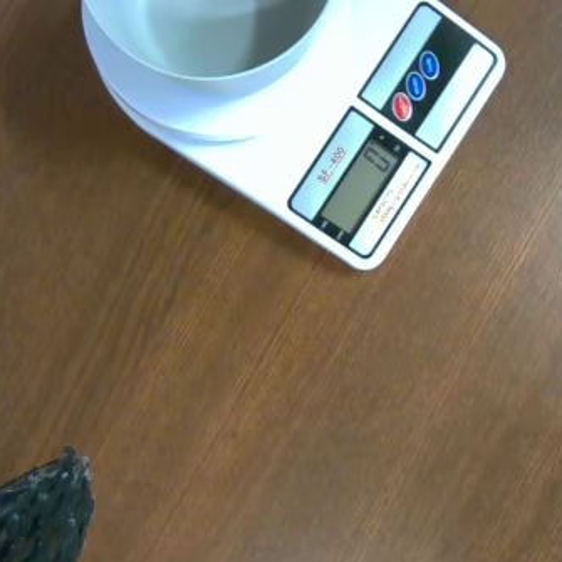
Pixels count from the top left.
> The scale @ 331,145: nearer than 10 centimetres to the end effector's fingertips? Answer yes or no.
No
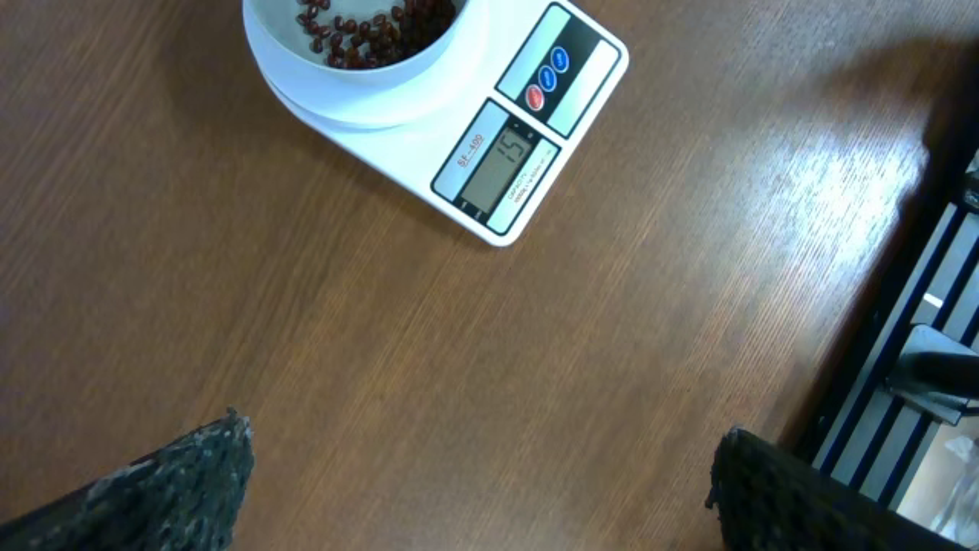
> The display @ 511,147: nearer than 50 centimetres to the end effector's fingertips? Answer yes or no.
Yes
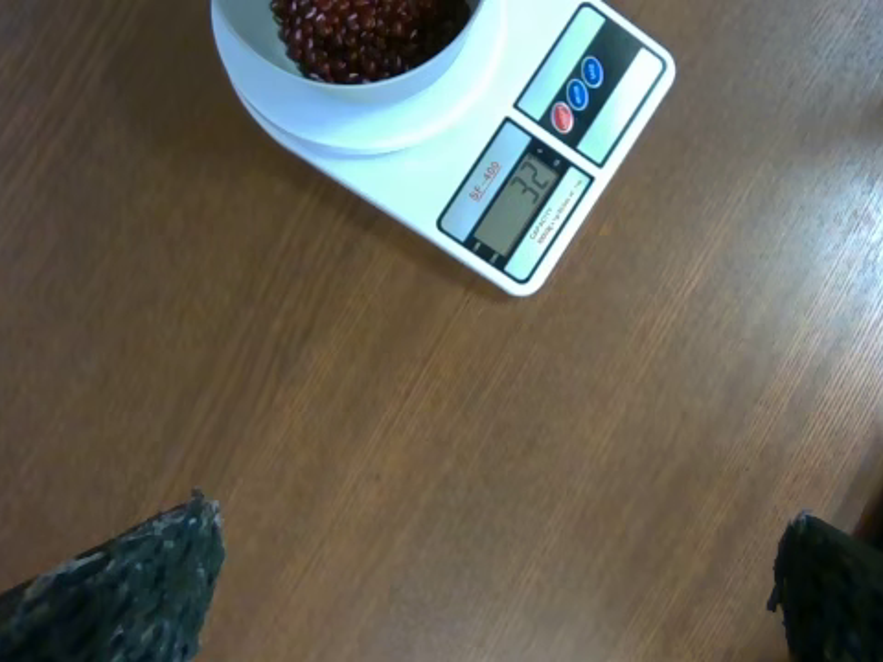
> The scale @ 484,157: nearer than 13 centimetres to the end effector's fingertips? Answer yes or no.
No
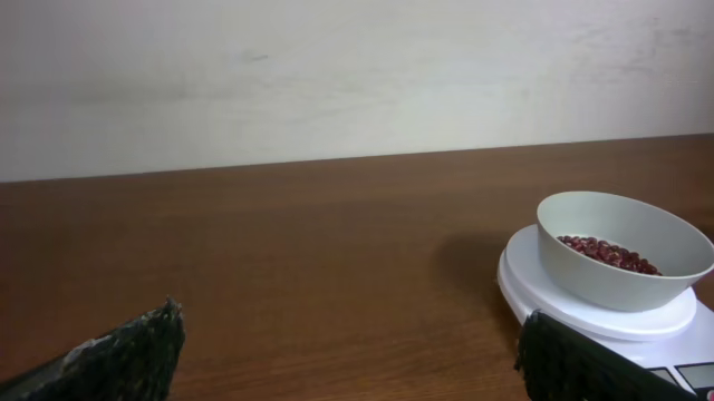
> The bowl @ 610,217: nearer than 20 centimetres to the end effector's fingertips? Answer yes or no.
No
